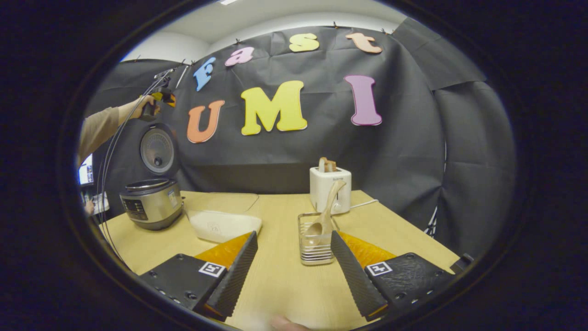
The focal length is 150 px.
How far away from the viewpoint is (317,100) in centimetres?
62.7

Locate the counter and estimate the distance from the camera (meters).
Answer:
(275,285), 0.201 meters

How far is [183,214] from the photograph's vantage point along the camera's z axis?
0.494 metres

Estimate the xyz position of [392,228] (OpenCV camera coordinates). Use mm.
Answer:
(294, 160, 342)

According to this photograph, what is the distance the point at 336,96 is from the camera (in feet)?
1.952

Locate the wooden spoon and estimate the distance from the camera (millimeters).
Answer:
[328, 211], 335 millimeters

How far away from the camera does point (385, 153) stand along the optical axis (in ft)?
2.025

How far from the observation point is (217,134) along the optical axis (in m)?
0.781

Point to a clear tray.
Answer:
(223, 220)

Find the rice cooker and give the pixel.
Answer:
(149, 209)

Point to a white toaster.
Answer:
(320, 188)

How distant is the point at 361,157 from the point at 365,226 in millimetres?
405

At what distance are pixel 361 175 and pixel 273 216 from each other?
1.576ft

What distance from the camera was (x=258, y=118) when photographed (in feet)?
2.351

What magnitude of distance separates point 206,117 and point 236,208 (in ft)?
2.279

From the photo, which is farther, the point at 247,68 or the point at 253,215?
the point at 247,68

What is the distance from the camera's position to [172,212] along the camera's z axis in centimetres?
38.7

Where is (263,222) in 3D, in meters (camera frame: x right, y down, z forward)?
(-0.089, 0.158, 0.469)

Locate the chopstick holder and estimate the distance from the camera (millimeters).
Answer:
[317,239], 297 millimeters

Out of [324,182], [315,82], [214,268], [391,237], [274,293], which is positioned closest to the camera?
[214,268]

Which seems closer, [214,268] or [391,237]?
[214,268]

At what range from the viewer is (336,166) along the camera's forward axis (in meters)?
0.691

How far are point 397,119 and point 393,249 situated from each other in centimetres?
65.6
